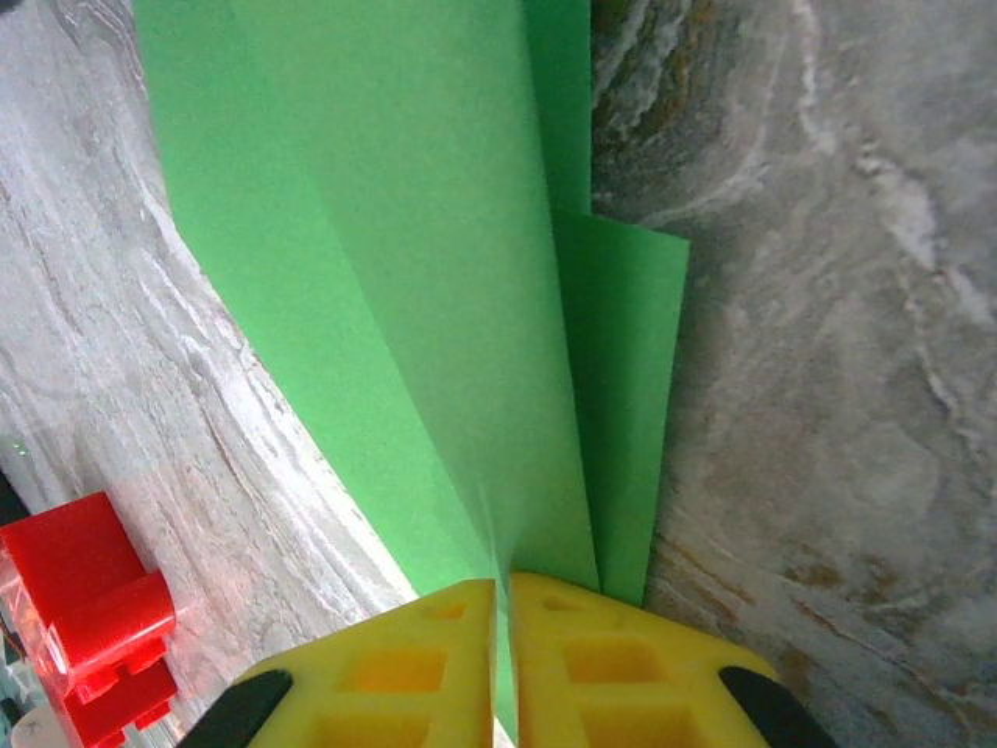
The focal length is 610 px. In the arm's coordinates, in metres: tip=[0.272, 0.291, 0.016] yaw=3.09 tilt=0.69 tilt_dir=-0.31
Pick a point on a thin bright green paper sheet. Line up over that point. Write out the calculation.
Thin bright green paper sheet: at (359, 167)
Going straight down, the gripper lands at: (517, 596)
Gap right in the image ≈ -0.018 m
Gap up in the image ≈ 0.064 m
Image right, in the arm's axes = (cos(yaw), sin(yaw)) = (cos(3.09), sin(3.09)) = (-0.999, 0.052)
Image up, in the arm's axes = (-sin(yaw), cos(yaw)) = (-0.052, -0.999)
Move = gap right × image right + gap up × image up = -0.018 × (-0.999, 0.052) + 0.064 × (-0.052, -0.999) = (0.015, -0.065) m
Goal = tip + move = (0.272, 0.291) + (0.015, -0.065) = (0.287, 0.226) m
Distance to move = √(0.015² + (-0.065)²) = 0.067 m
Already lined up (within 0.02 m)? 0.067 ≥ 0.02, so no
